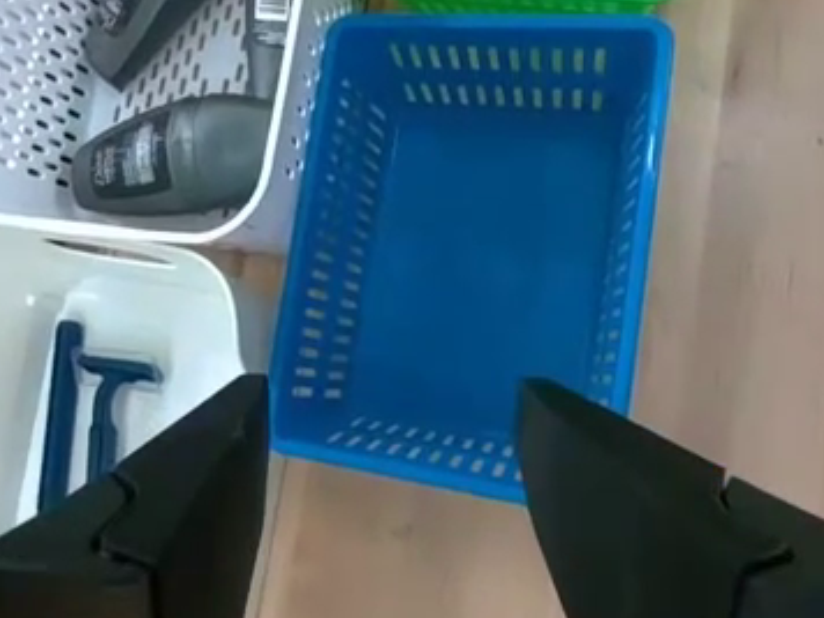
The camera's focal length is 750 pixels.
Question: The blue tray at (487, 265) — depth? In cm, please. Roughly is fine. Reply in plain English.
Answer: Relative to the camera, the blue tray at (487, 265) sits at a depth of 29 centimeters.

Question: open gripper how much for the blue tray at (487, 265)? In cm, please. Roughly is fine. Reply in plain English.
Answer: A gripper closing on the blue tray at (487, 265) needs an opening of about 11 centimeters.

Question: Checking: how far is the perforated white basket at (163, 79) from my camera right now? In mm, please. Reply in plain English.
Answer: The distance between the lens and the perforated white basket at (163, 79) is 342 millimeters.

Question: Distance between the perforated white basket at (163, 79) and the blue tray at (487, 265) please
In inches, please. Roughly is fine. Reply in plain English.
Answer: As the crow flies, the perforated white basket at (163, 79) to the blue tray at (487, 265) is 7 inches.

